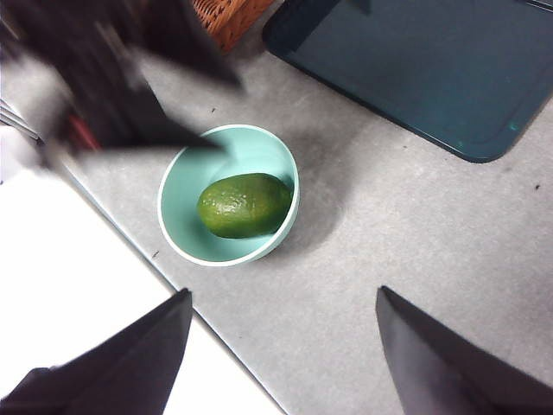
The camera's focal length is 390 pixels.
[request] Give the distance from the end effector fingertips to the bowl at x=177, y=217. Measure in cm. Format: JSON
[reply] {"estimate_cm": 22.6}
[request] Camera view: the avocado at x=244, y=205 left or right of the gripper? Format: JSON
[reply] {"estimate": "left"}
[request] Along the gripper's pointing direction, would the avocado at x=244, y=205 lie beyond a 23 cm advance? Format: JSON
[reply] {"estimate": false}
